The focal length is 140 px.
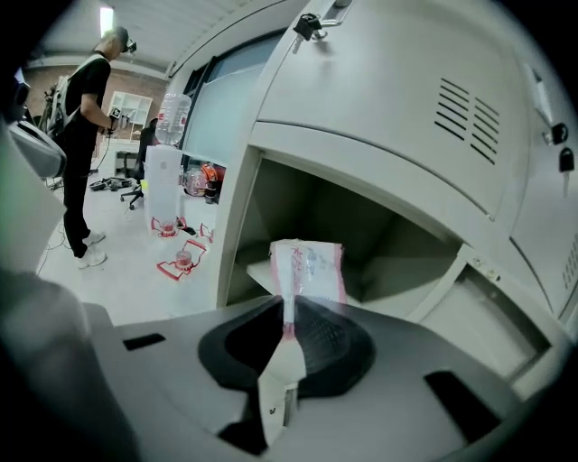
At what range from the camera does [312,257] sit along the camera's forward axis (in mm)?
148

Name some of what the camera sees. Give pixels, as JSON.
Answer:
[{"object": "standing person", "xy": [91, 135]}]

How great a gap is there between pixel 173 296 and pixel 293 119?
67.5cm

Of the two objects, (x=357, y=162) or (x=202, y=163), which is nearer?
(x=357, y=162)

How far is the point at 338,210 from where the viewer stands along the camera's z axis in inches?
19.24

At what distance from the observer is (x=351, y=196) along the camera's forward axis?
45.3 cm

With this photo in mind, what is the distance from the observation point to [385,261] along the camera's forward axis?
0.933 feet

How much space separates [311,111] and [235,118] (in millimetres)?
1558

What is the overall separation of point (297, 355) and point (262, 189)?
44.1cm

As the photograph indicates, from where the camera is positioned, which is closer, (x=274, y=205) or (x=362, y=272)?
(x=274, y=205)

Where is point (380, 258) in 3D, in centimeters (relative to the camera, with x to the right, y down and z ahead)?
(25.3, 8.2, 32.5)

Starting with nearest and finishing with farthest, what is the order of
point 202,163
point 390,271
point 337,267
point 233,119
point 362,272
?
point 337,267
point 390,271
point 362,272
point 233,119
point 202,163

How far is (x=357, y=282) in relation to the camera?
13.50 inches

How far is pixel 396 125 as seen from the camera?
0.241 feet

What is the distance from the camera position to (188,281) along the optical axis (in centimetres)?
44.9

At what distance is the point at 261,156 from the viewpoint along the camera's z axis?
16.5 cm

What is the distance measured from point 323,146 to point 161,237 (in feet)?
2.659

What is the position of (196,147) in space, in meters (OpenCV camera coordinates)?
(-1.347, -1.198, 1.609)
